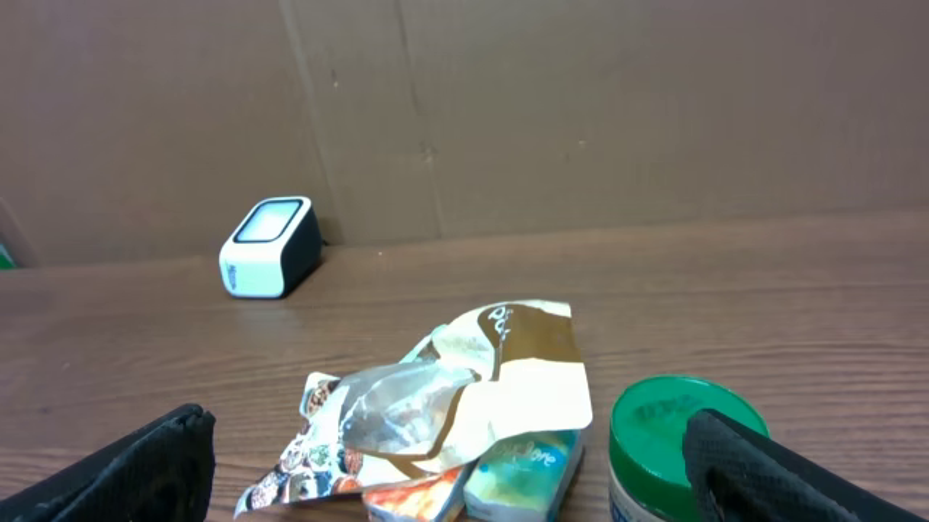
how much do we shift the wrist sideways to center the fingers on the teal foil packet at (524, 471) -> Estimate: 3.6 cm right.
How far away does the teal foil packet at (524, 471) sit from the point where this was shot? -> The camera is 26.4 cm from the teal foil packet at (524, 471).
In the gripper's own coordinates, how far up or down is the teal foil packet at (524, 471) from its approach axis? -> Moving 14.8 cm down aligns it.
